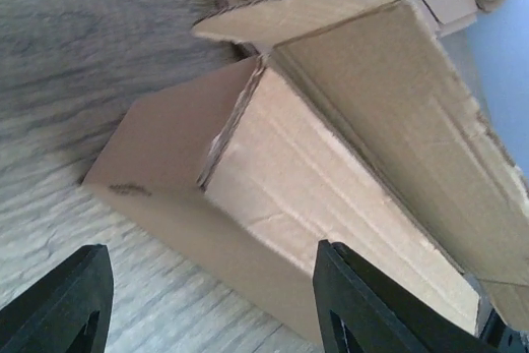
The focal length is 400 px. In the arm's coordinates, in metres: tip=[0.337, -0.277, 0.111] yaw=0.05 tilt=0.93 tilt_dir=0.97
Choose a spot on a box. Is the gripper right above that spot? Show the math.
Box: at (228, 162)
Spot straight below the gripper: (66, 251)
Offset right in the image ≈ 0.012 m
Offset up in the image ≈ 0.027 m
Image right, in the arm's axes = (cos(yaw), sin(yaw)) = (cos(0.05), sin(0.05)) = (0.999, 0.050)
Image up, in the arm's axes = (-sin(yaw), cos(yaw)) = (-0.050, 0.999)
Move = offset right × image right + offset up × image up = 0.012 × (0.999, 0.050) + 0.027 × (-0.050, 0.999) = (0.011, 0.028) m
Target = tip + move = (0.337, -0.277) + (0.011, 0.028) = (0.348, -0.249) m
Length of the move = √(0.011² + 0.028²) = 0.030 m
Lined up (within 0.02 m)? 0.030 ≥ 0.02, so no
